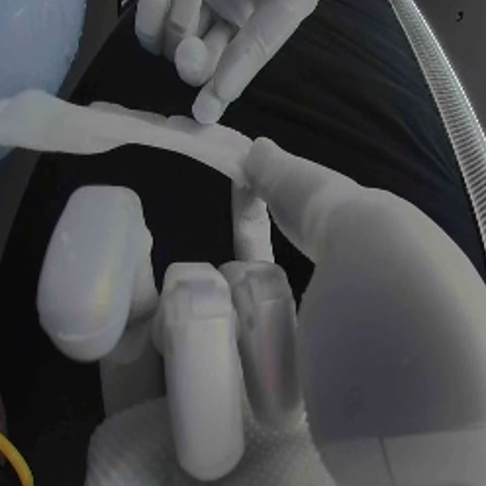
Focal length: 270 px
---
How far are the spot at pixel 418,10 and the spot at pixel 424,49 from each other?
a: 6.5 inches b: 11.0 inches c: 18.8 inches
c: 18.8 inches
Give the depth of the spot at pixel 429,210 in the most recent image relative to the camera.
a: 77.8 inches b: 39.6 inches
b: 39.6 inches
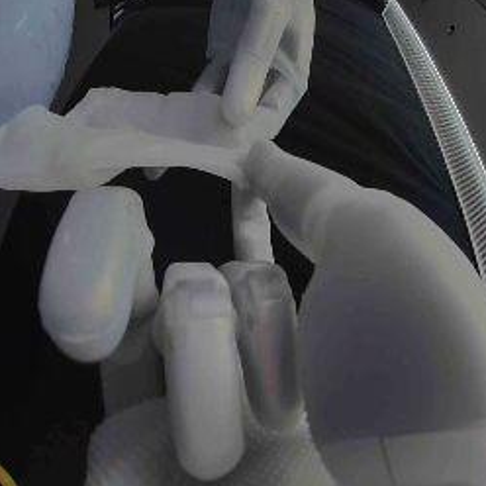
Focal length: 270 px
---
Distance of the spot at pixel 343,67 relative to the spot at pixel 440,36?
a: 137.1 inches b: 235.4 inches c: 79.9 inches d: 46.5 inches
d: 46.5 inches
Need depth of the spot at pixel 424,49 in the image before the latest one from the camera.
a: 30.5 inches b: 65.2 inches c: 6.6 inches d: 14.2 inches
b: 65.2 inches
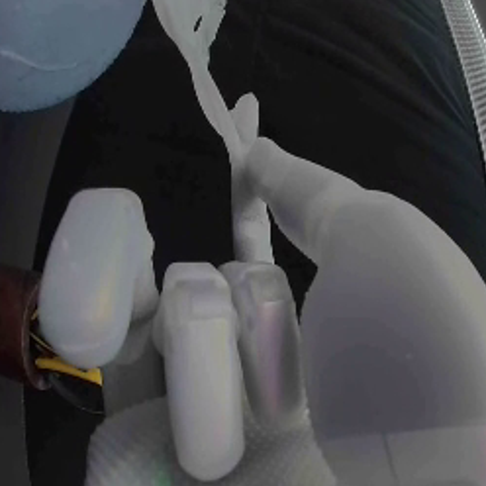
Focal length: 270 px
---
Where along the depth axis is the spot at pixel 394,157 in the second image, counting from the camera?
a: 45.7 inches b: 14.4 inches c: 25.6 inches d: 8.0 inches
a: 45.7 inches
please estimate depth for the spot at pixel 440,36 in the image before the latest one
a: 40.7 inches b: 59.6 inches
b: 59.6 inches
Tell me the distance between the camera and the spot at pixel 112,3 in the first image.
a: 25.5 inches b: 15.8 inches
b: 15.8 inches
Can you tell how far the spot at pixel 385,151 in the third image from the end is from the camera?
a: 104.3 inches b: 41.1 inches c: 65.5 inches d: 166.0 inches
b: 41.1 inches
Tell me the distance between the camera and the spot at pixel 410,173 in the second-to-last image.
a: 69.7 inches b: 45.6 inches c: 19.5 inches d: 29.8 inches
b: 45.6 inches
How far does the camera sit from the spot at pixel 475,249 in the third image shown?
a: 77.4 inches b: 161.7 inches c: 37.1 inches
c: 37.1 inches
